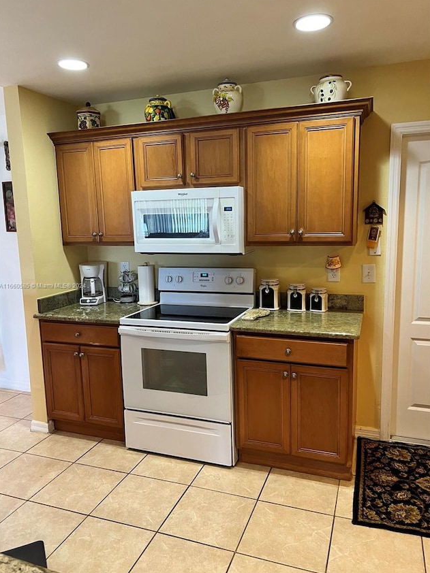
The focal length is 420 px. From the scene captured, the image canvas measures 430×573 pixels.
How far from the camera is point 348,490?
2.42 m

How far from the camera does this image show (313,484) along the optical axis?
2489 mm

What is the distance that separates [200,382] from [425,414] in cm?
157

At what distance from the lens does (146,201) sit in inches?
113

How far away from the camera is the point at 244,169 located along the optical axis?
8.92 ft

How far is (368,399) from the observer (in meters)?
2.95

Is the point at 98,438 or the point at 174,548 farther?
the point at 98,438

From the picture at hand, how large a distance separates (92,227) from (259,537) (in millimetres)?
2297

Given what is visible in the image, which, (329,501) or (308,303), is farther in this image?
(308,303)

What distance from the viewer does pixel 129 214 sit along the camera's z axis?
9.98ft

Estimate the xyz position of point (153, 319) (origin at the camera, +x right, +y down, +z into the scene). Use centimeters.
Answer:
(-40, 22, 278)

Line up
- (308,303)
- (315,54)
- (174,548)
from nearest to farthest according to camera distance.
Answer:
1. (174,548)
2. (315,54)
3. (308,303)

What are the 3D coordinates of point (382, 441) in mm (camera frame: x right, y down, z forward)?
(1162, 1074, 2934)

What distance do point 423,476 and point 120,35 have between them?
2972mm

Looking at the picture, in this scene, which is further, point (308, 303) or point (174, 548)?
point (308, 303)

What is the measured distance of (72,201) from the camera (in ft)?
10.5

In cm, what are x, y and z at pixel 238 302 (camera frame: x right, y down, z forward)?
(17, 11, 302)

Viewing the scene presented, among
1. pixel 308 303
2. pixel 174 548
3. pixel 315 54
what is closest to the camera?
pixel 174 548

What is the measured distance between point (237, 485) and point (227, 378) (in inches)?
24.5

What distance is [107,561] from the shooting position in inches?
77.3

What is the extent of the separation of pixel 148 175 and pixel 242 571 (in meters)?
2.38

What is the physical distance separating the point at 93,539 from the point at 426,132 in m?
2.96

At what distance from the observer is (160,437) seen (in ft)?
9.23
